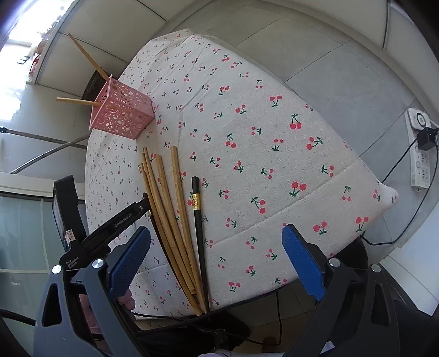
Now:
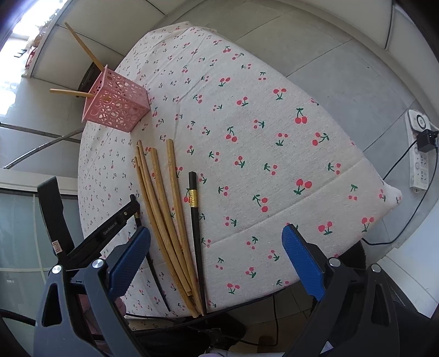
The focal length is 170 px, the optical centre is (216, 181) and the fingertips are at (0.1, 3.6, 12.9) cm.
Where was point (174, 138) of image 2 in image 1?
[177, 145]
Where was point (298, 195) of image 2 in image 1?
[293, 197]
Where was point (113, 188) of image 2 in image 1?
[120, 193]
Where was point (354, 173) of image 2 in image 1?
[349, 175]
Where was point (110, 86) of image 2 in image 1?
[115, 96]
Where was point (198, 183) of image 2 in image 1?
[201, 188]
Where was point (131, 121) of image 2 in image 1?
[137, 129]
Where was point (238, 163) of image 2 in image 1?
[238, 168]
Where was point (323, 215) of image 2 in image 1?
[319, 215]
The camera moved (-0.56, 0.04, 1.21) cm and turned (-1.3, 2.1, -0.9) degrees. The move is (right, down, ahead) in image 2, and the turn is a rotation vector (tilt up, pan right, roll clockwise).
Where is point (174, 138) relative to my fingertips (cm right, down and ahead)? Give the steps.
In image 1: (177, 145)
Lens distortion: small
Corrected for the turn = (177, 145) rotated by (1.3, -2.1, 0.9) degrees = (171, 140)
Parallax in x = 171 - 174 = -3 px, too small to triangulate
Estimated depth ≈ 21.9 cm
Right of the camera ≈ -5.7 cm
Down from the camera ≈ -5.8 cm
Offset = (right, down, depth) - fingertips = (-5.7, -5.8, 21.9) - (0.1, 3.6, 12.9) = (-5.8, -9.4, 9.0) cm
If I closed now, would that point be between the fingertips? no
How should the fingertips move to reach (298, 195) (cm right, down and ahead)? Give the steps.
In image 1: (293, 197)
Lens distortion: too large to triangulate
Estimated depth ≈ 13.8 cm
Right of the camera ≈ 7.3 cm
Down from the camera ≈ 1.3 cm
Offset = (right, down, depth) - fingertips = (7.3, 1.3, 13.8) - (0.1, 3.6, 12.9) = (7.2, -2.3, 0.9) cm
If I closed now, would that point be between the fingertips? no
